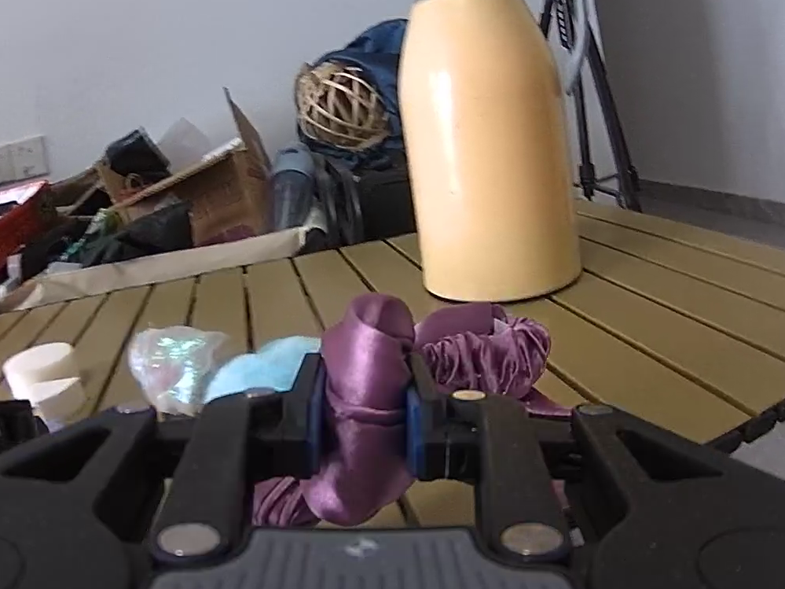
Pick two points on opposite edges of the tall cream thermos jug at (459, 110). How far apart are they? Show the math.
Physical span: about 13.4 cm
Edges: (401, 113), (563, 106)
Apparent span = sqrt((563 - 401)^2 + (113 - 106)^2) = 162 px
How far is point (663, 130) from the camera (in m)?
2.409
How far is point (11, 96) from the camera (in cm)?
112.1
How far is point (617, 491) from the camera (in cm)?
6.5
